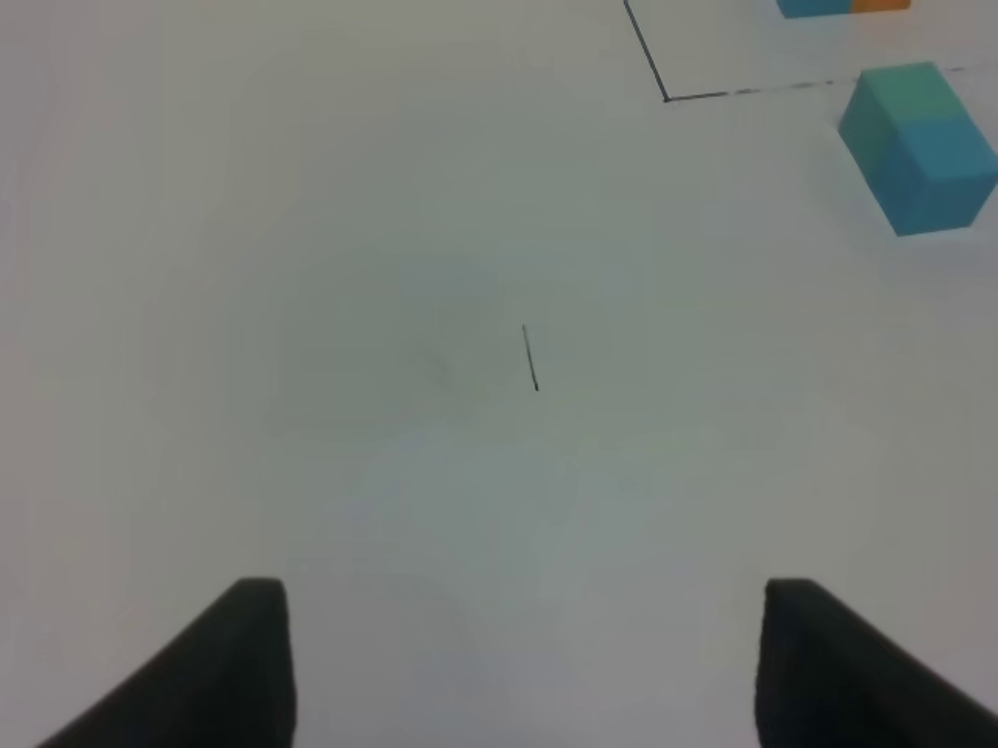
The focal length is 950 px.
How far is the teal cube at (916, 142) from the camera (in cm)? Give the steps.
True span: about 8.6 cm
Edge pixels: (874, 69), (965, 226)
Span in the image = sqrt((965 - 874)^2 + (226 - 69)^2) = 181 px
Distance = focal length * true span / span in the image = 950 * 8.6 / 181 = 45.1 cm
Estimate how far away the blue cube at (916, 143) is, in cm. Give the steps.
True span: about 8.6 cm
Edge pixels: (872, 69), (965, 226)
Span in the image = sqrt((965 - 872)^2 + (226 - 69)^2) = 182 px
Distance = focal length * true span / span in the image = 950 * 8.6 / 182 = 44.9 cm
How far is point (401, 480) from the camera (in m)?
0.372
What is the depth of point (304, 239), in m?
0.438
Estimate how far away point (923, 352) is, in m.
0.408
